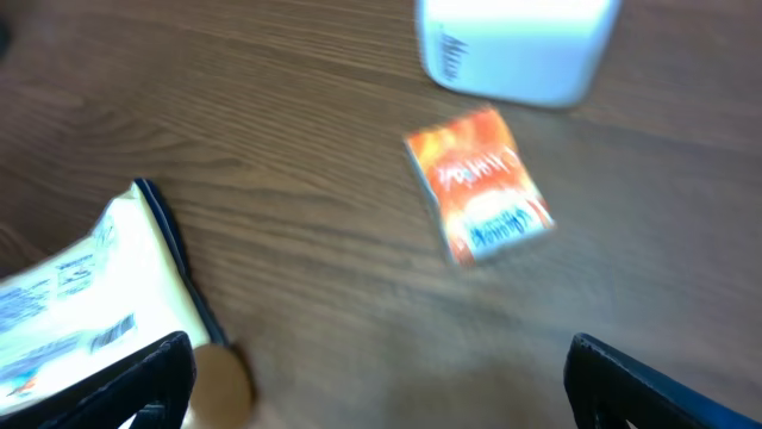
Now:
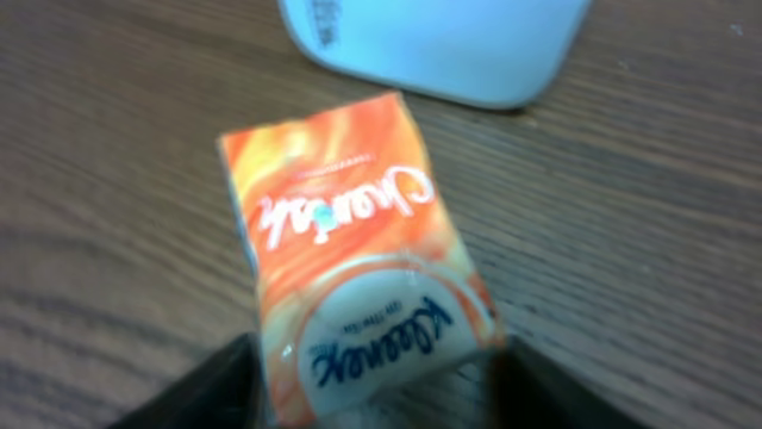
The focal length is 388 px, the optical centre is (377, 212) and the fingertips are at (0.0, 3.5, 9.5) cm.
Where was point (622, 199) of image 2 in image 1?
[629, 157]
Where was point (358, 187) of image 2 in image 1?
[484, 161]
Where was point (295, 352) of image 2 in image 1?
[464, 232]
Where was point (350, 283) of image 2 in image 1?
[485, 204]
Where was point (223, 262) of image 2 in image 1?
[404, 204]
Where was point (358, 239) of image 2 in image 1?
[486, 185]
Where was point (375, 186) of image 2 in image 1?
[492, 160]
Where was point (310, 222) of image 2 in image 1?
[463, 178]
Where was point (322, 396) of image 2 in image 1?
[477, 251]
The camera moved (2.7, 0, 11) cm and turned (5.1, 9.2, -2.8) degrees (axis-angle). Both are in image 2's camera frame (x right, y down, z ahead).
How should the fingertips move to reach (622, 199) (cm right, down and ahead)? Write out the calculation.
In image 1: (629, 157)
Lens distortion: small
Corrected for the turn = (629, 157) rotated by (-5.1, -9.2, 2.8) degrees = (548, 205)
Parallax in x = 548 - 622 = -74 px
Pixels from centre = 548 - 377 = 171 px
Depth = (focal length * move right - pixels from centre * move ahead) / parallax = (388 * 2.7 - 171 * 11) / (-74) = (1047.6 - 1881) / (-74) = -833.4 / (-74) = 11.3 cm
Right of the camera = (x - centre x) * depth / focal length = (622 - 377) * 11.3 / 388 = 7.1 cm
Down from the camera = (y - centre y) * depth / focal length = (199 - 212) * 11.3 / 388 = -0.4 cm
Offset = (right, down, depth) - fingertips = (7.1, -0.4, 11.3) - (0.0, 3.5, 9.5) = (7.1, -3.9, 1.8) cm
If I closed now, would that point be between the fingertips? no
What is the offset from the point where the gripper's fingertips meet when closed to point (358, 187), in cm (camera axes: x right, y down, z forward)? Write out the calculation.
In image 1: (484, 161)
Lens distortion: small
Corrected for the turn = (484, 161) rotated by (-5.1, -9.2, 2.8) degrees = (420, 200)
Parallax in x = 420 - 358 = 62 px
Pixels from centre = 420 - 377 = 43 px
Depth = (focal length * move right - pixels from centre * move ahead) / parallax = (388 * 2.7 - 43 * 11) / 62 = (1047.6 - 473) / 62 = 574.6 / 62 = 9.3 cm
Right of the camera = (x - centre x) * depth / focal length = (358 - 377) * 9.3 / 388 = -0.5 cm
Down from the camera = (y - centre y) * depth / focal length = (187 - 212) * 9.3 / 388 = -0.6 cm
Offset = (right, down, depth) - fingertips = (-0.5, -0.6, 9.3) - (0.0, 3.5, 9.5) = (-0.5, -4.1, -0.2) cm
If I closed now, would that point be between the fingertips? no
